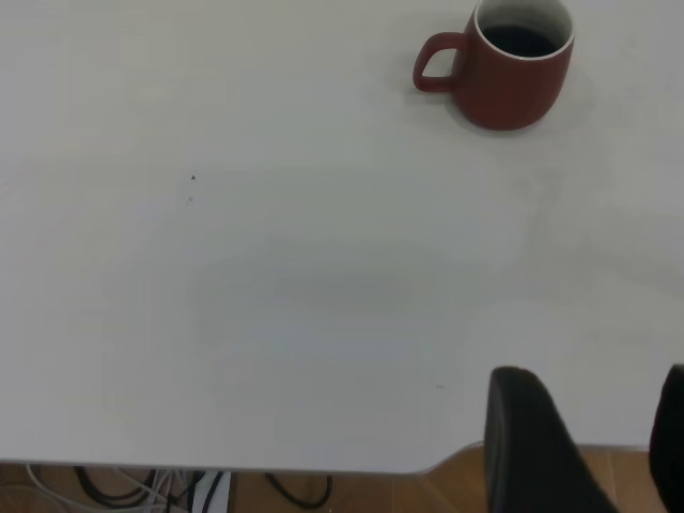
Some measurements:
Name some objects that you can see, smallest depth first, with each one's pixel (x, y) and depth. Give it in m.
- dark red mug: [495, 89]; 0.529 m
- black cable: [100, 498]; 1.419 m

